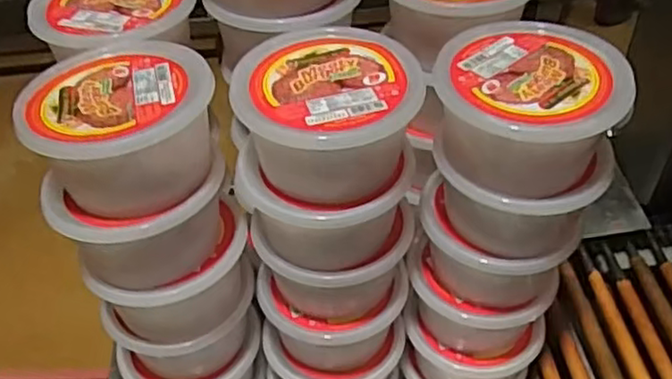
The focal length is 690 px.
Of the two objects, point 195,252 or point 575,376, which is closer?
point 195,252

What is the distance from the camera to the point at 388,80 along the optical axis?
427 millimetres

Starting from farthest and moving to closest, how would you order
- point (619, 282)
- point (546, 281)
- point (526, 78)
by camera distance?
point (619, 282), point (546, 281), point (526, 78)

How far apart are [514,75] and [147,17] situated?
0.258m

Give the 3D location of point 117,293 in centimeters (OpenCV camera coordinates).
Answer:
(-14.6, 7.0, 46.2)

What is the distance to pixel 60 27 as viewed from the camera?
0.485 m

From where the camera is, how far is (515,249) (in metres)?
0.479

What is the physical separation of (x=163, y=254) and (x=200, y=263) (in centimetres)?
3.7

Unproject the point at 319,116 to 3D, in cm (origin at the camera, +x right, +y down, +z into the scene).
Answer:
(-1.0, -4.3, 40.5)

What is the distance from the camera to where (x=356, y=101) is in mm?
414

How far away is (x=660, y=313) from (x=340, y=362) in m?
0.314

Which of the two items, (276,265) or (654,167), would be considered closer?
(276,265)

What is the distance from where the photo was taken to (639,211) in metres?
0.724

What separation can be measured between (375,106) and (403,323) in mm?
242

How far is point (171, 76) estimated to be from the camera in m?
0.432

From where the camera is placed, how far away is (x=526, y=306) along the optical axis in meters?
0.537

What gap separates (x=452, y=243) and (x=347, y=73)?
153 millimetres

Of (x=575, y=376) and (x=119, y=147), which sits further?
(x=575, y=376)

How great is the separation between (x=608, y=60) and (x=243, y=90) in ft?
0.751

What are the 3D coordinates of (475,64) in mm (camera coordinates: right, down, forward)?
(89, -79, 439)

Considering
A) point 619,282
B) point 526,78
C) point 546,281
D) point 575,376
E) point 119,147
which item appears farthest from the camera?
point 619,282

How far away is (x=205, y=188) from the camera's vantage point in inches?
17.64

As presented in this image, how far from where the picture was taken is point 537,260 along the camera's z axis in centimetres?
48.5
